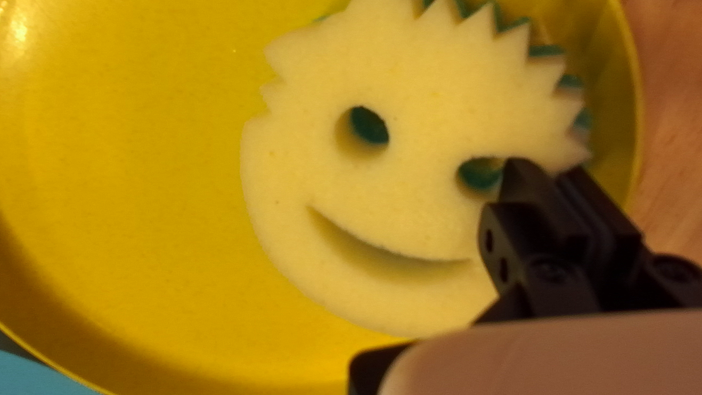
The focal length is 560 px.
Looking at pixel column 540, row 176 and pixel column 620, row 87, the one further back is pixel column 620, row 87.
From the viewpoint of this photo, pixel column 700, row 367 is 7.4 centimeters away.
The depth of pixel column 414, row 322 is 17.6 centimeters.
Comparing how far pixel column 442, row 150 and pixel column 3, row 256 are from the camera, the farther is pixel column 3, row 256.
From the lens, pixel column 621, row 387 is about 7.1 centimeters away.
